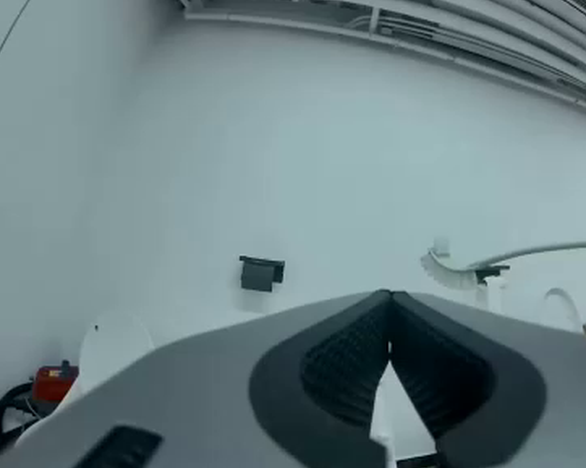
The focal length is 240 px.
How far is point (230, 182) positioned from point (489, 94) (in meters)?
1.786

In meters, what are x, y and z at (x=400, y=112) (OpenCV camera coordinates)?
(0.591, -0.699, 1.194)

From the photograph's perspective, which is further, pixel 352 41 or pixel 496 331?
pixel 352 41

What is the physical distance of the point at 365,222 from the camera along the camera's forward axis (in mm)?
1149

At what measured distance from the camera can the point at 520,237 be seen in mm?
1019

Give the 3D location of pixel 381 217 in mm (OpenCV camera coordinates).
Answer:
(420, -69, 1139)

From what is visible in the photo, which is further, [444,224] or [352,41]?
[352,41]

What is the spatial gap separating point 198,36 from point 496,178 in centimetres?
221.2

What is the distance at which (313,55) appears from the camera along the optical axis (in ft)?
4.287

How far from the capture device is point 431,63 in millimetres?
1213

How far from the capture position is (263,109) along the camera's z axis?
1.287 metres

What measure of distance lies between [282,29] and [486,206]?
1.770m

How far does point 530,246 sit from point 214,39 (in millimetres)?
2454

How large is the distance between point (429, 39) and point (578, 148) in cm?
156.7

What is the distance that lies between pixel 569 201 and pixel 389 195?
1381mm

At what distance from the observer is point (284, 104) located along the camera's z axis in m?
1.279

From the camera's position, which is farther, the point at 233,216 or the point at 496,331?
the point at 233,216

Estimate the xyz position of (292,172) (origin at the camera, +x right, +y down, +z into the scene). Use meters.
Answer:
(-0.012, -0.301, 1.223)

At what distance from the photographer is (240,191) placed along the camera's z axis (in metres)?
1.239

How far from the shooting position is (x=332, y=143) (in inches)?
47.89

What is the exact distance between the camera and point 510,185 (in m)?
1.055
